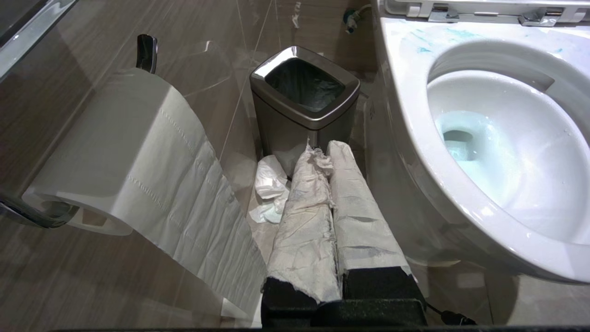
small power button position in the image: no small power button in view
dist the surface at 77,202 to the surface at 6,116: 8.9 centimeters
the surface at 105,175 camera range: 17.3 centimeters
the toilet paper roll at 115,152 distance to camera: 18.1 centimeters
